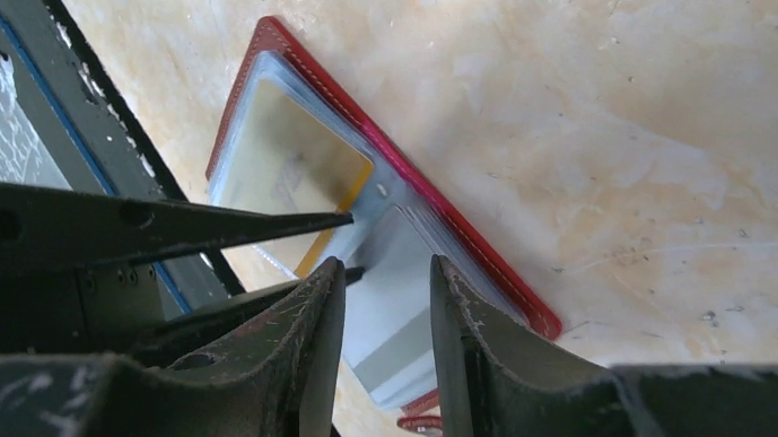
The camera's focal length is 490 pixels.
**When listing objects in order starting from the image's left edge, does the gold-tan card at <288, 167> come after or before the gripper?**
before

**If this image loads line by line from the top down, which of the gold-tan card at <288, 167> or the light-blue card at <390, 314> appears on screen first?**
the gold-tan card

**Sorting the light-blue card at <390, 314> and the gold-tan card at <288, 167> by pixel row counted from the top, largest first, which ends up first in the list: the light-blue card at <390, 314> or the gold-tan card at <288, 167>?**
the light-blue card

